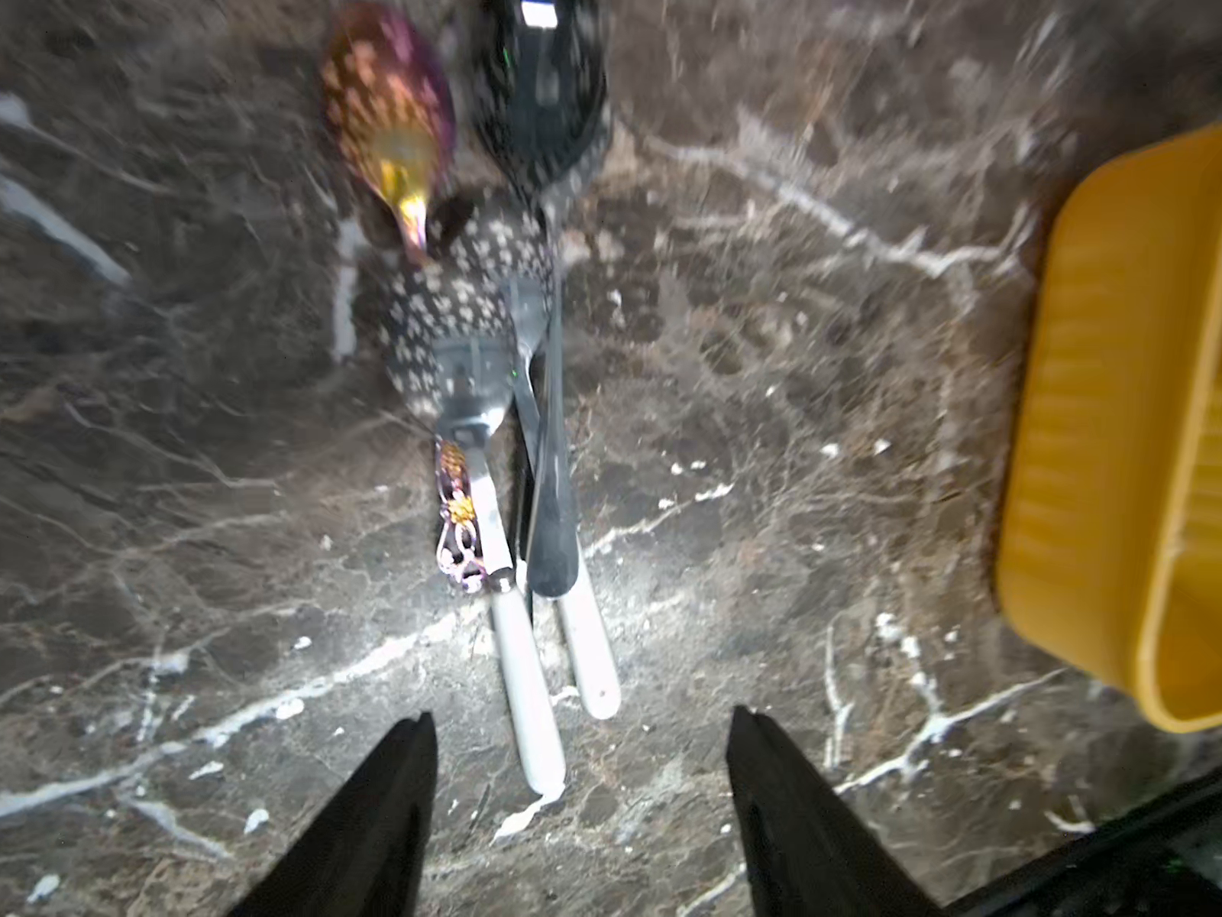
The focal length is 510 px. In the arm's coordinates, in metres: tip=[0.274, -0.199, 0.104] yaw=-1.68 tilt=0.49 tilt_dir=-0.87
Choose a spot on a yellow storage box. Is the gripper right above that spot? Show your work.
Yellow storage box: pixel (1160, 542)
Spot straight below the gripper: (494, 587)
Error right in the image ≈ 0.246 m
Error up in the image ≈ 0.003 m
Image right, in the arm's axes = (cos(yaw), sin(yaw)) = (cos(-1.68), sin(-1.68)) = (-0.109, -0.994)
Image up, in the arm's axes = (-sin(yaw), cos(yaw)) = (0.994, -0.109)
Move = error right × image right + error up × image up = 0.246 × (-0.109, -0.994) + 0.003 × (0.994, -0.109) = (-0.024, -0.245) m
Goal = tip + move = (0.274, -0.199) + (-0.024, -0.245) = (0.250, -0.444) m
Distance to move = √((-0.024)² + (-0.245)²) = 0.246 m
Lined up (within 0.02 m)? 0.246 ≥ 0.02, so no
